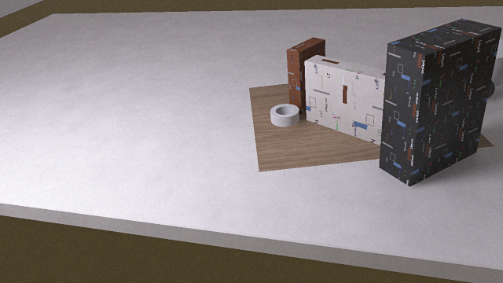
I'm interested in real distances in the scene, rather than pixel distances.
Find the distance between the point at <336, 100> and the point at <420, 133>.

18.0 centimetres

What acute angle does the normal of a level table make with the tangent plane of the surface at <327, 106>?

0°

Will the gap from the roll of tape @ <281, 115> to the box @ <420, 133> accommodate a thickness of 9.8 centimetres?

yes

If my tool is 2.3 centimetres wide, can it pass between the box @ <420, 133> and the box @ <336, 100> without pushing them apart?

yes

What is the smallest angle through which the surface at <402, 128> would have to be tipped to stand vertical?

0°

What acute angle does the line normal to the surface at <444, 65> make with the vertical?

90°

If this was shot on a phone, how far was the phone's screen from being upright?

31°

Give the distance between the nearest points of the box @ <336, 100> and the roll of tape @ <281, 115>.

1.3 centimetres

